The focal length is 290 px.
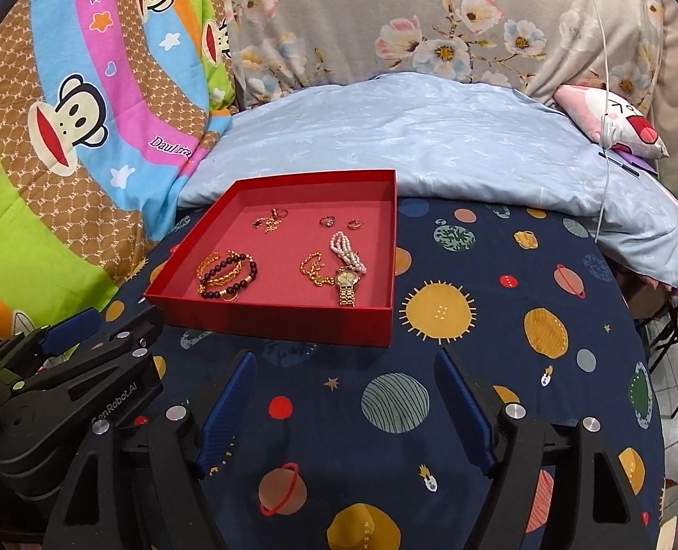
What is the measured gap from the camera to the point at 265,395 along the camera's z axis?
0.694ft

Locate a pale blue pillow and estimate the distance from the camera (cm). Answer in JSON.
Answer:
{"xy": [415, 139], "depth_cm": 49.3}

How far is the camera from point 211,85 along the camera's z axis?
2.451ft

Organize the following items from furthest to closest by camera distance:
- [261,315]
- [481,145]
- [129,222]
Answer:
[481,145], [129,222], [261,315]

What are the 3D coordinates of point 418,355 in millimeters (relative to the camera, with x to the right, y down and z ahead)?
(64, 65, 221)

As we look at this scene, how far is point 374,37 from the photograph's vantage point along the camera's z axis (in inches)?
30.92

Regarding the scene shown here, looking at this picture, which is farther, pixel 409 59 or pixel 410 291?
pixel 409 59

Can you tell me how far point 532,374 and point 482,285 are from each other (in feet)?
0.348

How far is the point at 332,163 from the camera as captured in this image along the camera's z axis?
0.443 metres

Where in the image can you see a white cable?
(604,153)

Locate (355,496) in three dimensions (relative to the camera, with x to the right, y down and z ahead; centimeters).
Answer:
(1.0, 14.5, 14.9)

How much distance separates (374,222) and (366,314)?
0.186 m

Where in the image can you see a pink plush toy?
[616, 121]

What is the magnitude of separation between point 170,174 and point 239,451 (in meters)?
0.499

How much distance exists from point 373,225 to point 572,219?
1.056 feet

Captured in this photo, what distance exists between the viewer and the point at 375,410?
0.193 meters

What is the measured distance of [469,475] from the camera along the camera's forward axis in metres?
0.145

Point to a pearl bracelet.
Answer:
(347, 254)

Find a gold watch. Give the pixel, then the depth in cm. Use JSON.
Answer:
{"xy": [347, 286], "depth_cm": 26.9}

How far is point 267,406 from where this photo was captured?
205mm

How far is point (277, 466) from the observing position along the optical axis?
169 millimetres

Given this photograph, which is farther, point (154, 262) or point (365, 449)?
point (154, 262)

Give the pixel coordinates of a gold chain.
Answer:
(314, 270)
